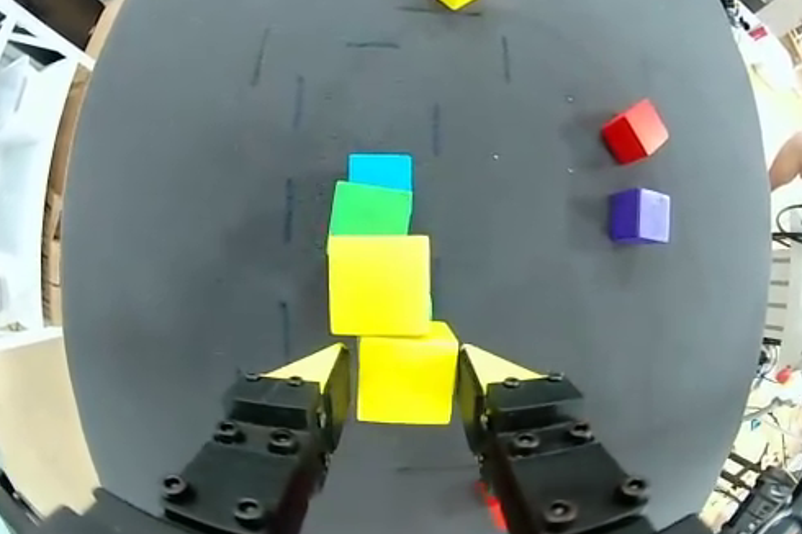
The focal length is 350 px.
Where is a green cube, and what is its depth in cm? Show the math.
Position in the image: (365, 210)
Edge pixels: (332, 207), (409, 219)
Size in pixels = √((409 - 332)² + (219 - 207)²) = 78 px
True size ≈ 3.0 cm
Distance from the camera = focal length × true size / size in pixels = 350 × 3.0 / 78 = 13.5 cm
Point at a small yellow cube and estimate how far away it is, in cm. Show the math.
Position in the image: (377, 272)
Edge pixels: (329, 285), (429, 285)
Size in pixels = 429 - 329 = 100 px
True size ≈ 3.0 cm
Distance from the camera = focal length × true size / size in pixels = 350 × 3.0 / 100 = 10.5 cm
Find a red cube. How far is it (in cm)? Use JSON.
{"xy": [635, 133], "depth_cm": 17.1}
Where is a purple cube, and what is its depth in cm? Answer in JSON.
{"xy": [639, 212], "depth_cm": 16.8}
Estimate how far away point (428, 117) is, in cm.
19.8
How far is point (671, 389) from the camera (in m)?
0.188
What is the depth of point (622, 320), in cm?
19.2
